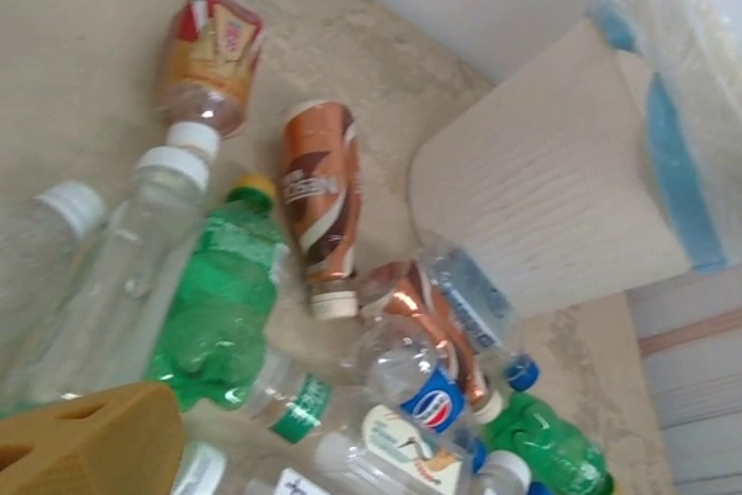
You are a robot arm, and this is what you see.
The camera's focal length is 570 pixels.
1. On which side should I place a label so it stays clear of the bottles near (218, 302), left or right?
right
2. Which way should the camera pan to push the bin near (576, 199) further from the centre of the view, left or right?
left
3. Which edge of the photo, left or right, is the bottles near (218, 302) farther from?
right
